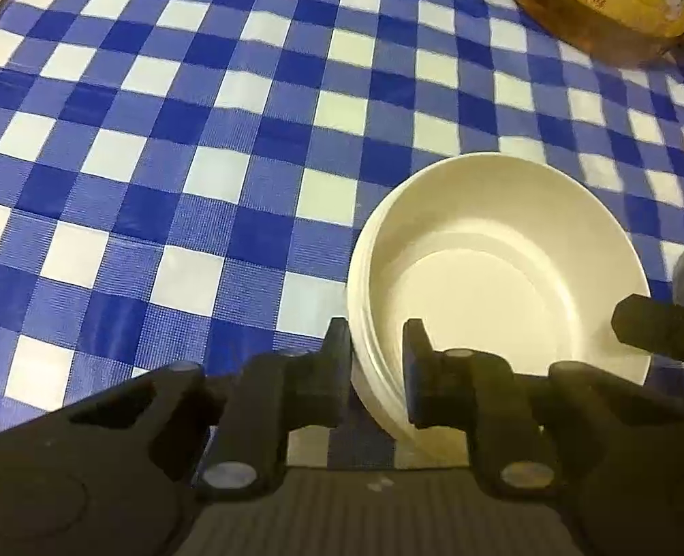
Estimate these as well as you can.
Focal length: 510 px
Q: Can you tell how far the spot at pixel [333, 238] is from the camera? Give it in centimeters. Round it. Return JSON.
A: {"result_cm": 23}
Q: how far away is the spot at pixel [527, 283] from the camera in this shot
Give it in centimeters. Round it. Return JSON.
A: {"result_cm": 20}
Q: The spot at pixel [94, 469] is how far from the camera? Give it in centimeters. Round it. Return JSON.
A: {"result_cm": 6}
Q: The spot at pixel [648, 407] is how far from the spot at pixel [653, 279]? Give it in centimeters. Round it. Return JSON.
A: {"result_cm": 22}
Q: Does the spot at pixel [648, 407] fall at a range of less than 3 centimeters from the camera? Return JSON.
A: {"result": false}
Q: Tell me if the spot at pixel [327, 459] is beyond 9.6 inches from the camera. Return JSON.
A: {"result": false}
